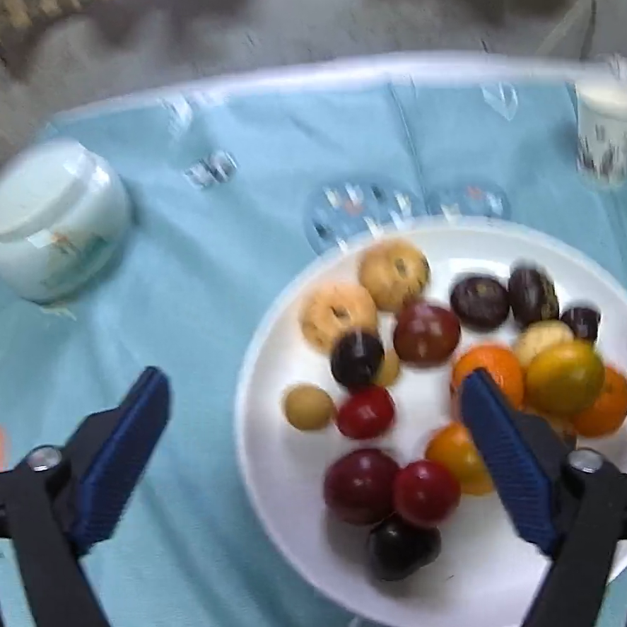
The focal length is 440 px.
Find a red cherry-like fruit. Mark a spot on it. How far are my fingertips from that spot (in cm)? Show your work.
Where the fingertips would meet: pixel (313, 367), depth ≈ 13.1 cm
Red cherry-like fruit: pixel (367, 413), depth ≈ 21.0 cm
Forward = object depth − fingertip depth = 21.0 − 13.1 = 7.9 cm
Right of the fingertips ≈ 2.7 cm
Down from the fingertips ≈ 4.6 cm
Total distance = √(forward² + right² + down²) = √(7.9² + 2.7² + 4.6²) = 9.5 cm
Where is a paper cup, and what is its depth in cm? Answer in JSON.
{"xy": [610, 110], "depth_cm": 28.5}
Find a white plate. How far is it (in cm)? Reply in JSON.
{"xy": [476, 592], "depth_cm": 15.3}
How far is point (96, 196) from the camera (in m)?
0.30
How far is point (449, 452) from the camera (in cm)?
18.1
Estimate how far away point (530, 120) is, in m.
0.40
